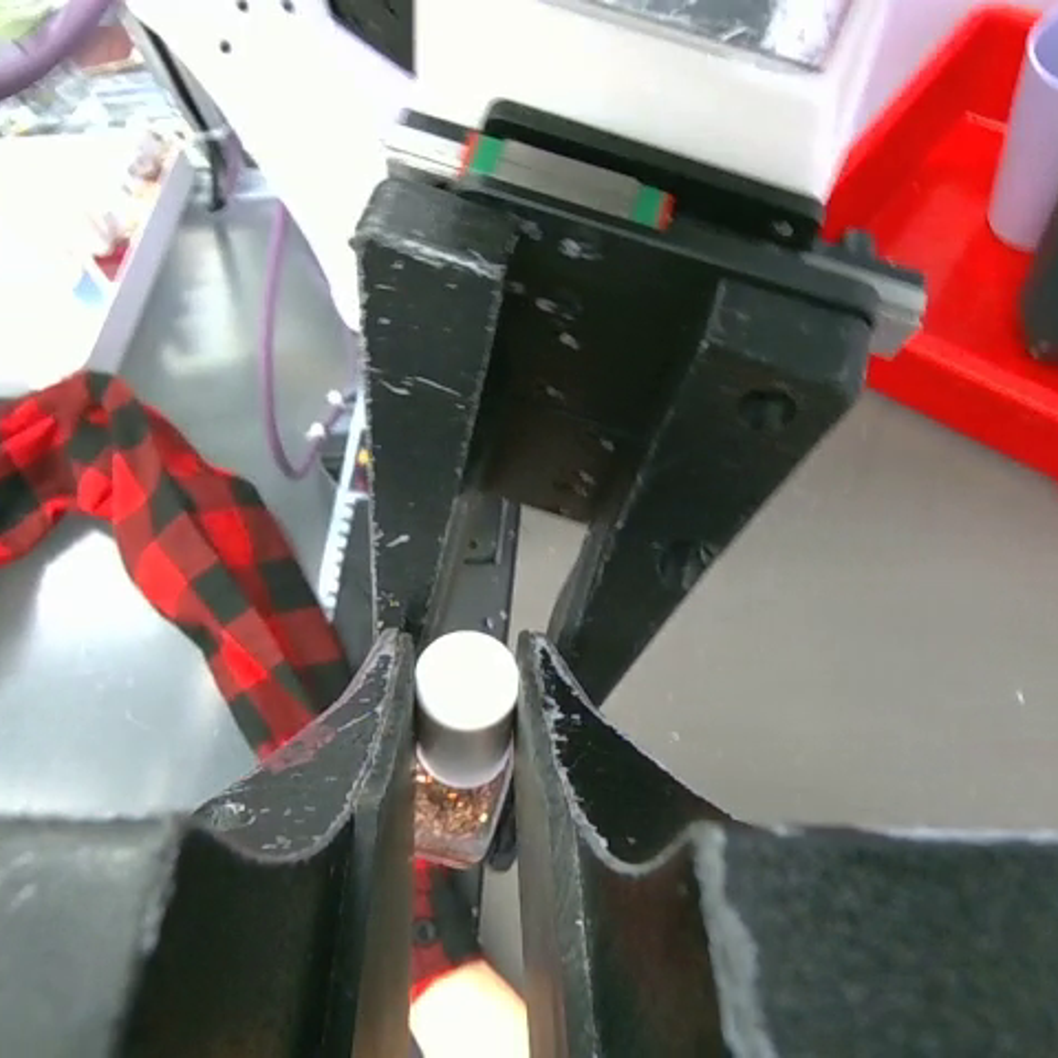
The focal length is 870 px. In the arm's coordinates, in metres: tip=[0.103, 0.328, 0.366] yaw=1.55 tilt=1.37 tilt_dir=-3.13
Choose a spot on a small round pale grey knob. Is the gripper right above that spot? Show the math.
Small round pale grey knob: at (468, 673)
Going straight down, the gripper lands at: (586, 889)
Error right in the image ≈ 0.002 m
Error up in the image ≈ -0.011 m, ignoring height (the point only appears above the landing spot because of the viewpoint)
Image right, in the arm's axes = (cos(yaw), sin(yaw)) = (cos(1.55), sin(1.55)) = (0.021, 1.000)
Image up, in the arm's axes = (-sin(yaw), cos(yaw)) = (-1.000, 0.021)
Move = error right × image right + error up × image up = 0.002 × (0.021, 1.000) + (-0.011) × (-1.000, 0.021) = (0.011, 0.002) m
Target = tip + move = (0.103, 0.328) + (0.011, 0.002) = (0.114, 0.330) m
Distance to move = √(0.011² + 0.002²) = 0.011 m
Lined up (within 0.02 m)? 0.011 < 0.02, so yes
